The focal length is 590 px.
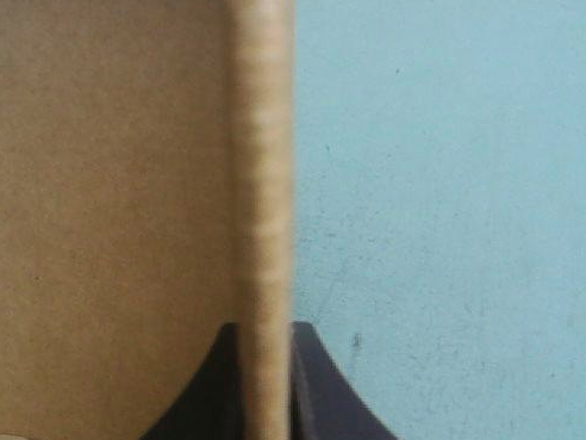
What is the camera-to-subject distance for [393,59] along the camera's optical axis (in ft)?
1.538

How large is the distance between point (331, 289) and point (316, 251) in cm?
2.9

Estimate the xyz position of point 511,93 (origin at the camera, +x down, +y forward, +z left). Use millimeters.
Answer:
(-97, 464, -168)

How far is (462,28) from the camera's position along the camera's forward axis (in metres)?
0.478

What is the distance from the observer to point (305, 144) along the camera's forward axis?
0.445m

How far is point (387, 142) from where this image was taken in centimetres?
44.9

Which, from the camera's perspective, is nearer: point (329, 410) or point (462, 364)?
point (329, 410)

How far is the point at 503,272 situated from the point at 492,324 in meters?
0.038

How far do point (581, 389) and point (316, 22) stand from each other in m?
0.328

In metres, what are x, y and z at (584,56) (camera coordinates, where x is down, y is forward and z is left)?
(-0.128, 0.475, -0.227)

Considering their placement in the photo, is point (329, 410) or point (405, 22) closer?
point (329, 410)

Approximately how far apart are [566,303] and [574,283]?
0.016m

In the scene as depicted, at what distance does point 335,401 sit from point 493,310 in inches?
13.96

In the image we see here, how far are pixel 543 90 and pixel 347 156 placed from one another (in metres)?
0.162

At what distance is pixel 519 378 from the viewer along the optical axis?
40.5 centimetres

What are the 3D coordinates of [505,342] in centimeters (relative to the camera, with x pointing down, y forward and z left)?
(8.3, 41.1, -14.3)

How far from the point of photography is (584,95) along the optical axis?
46.6 cm

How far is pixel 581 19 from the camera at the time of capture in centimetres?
48.4

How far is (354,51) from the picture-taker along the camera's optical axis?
0.469m

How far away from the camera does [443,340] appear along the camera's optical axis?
41.0 cm
